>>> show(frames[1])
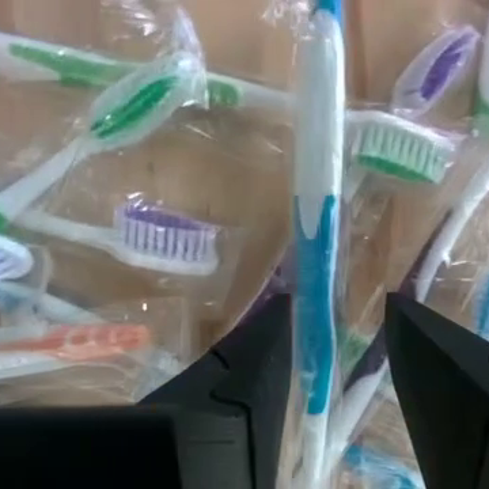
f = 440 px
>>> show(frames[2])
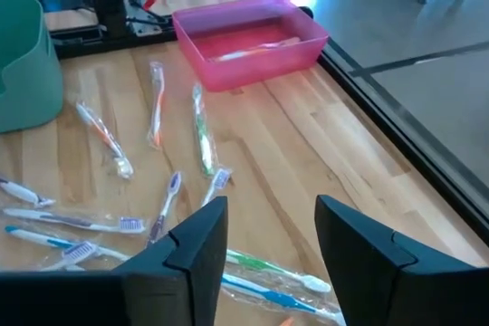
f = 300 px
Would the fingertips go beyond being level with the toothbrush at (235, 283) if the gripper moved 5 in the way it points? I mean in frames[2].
No.
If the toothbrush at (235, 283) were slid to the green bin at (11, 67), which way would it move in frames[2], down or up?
Up.
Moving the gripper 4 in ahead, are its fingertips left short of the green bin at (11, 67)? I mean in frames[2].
Yes.
